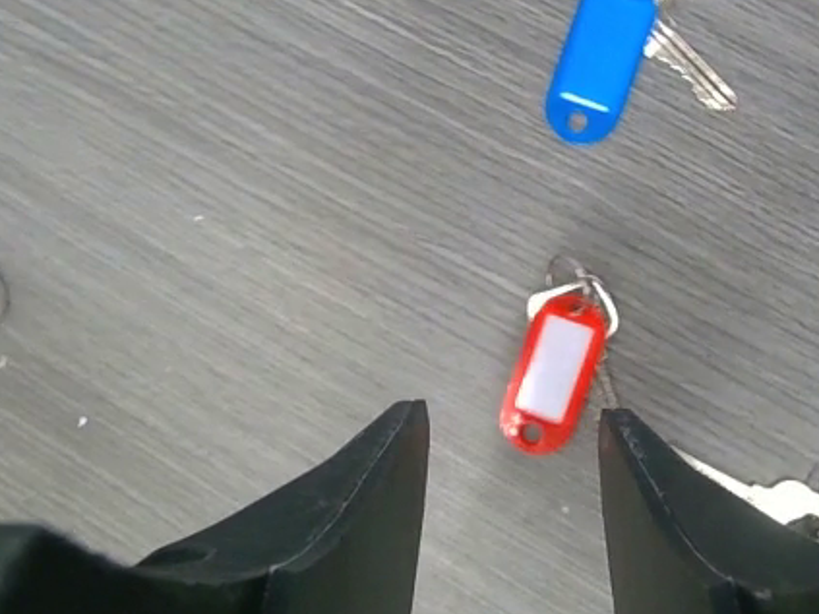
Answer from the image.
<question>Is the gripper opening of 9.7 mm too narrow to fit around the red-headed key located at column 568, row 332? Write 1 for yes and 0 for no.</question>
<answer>1</answer>
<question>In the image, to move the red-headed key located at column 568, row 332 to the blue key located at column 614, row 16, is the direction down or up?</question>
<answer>up</answer>
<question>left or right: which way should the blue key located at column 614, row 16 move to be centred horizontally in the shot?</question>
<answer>left</answer>
